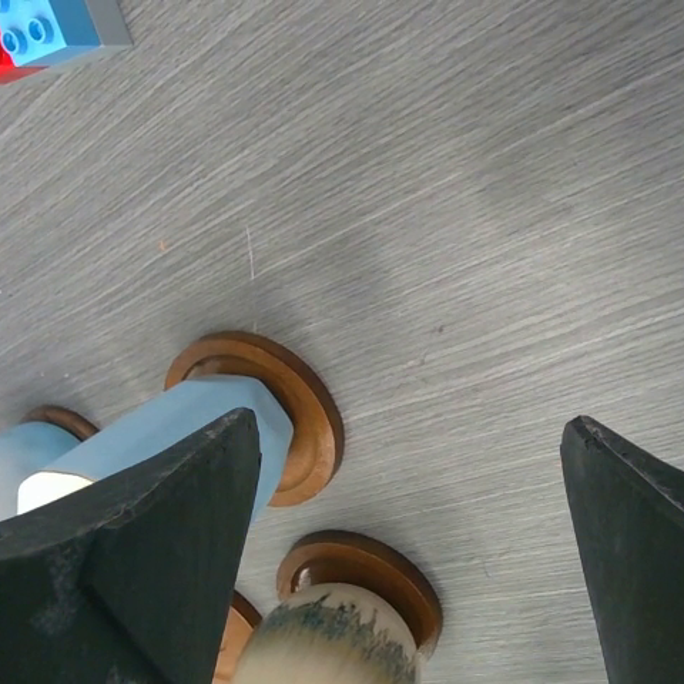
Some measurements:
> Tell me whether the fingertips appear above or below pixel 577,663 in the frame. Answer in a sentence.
In the frame, the fingertips are above pixel 577,663.
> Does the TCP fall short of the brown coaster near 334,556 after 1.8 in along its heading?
yes
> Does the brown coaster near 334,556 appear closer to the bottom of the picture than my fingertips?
Yes.
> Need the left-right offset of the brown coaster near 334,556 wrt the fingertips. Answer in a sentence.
Measured sideways from the fingers, the position of the brown coaster near 334,556 is 2 in left.
